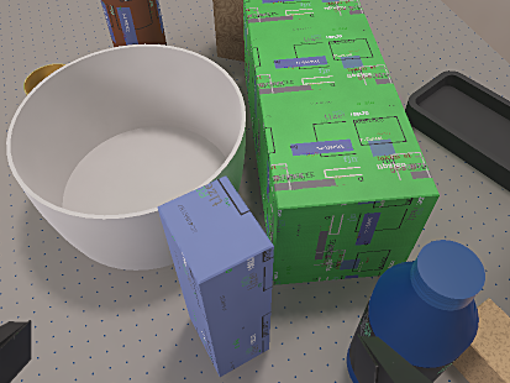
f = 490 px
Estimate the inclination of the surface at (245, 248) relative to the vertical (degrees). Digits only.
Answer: 90
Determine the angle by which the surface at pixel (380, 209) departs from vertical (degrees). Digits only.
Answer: 0
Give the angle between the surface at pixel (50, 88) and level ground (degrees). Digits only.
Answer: 88
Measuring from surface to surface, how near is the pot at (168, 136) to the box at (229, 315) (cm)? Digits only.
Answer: 3.6
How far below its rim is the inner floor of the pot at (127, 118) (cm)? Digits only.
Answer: 9.1
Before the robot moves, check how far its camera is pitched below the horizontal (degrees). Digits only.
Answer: 54
